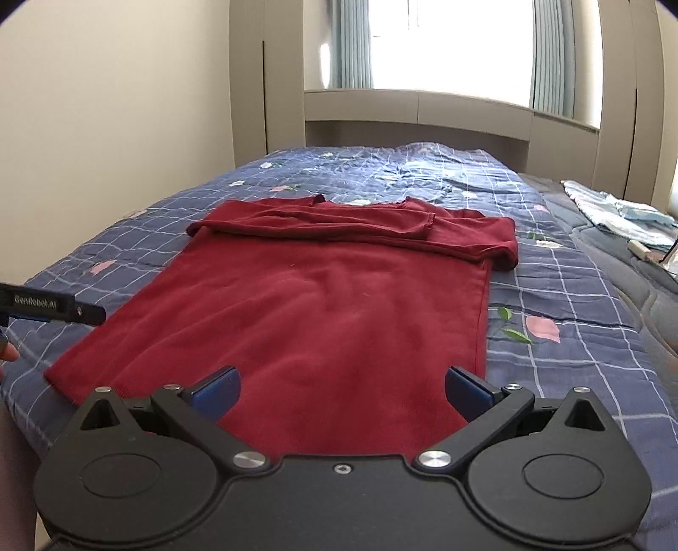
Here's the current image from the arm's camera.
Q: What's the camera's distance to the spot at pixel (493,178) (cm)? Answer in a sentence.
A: The spot at pixel (493,178) lies at roughly 82.4 cm from the camera.
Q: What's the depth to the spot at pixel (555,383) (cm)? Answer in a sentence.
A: The spot at pixel (555,383) lies at roughly 19.9 cm from the camera.
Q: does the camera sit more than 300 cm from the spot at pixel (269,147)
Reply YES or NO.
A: NO
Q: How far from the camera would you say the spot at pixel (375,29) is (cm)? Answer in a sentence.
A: Measured from the camera, the spot at pixel (375,29) is 172.7 cm away.
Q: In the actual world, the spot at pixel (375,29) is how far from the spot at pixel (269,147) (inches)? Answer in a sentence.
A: In the real scene, the spot at pixel (375,29) and the spot at pixel (269,147) are separated by 48.4 in, point to point.
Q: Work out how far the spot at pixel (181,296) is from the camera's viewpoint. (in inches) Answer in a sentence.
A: Looking through the camera, the spot at pixel (181,296) is about 12.6 in away.
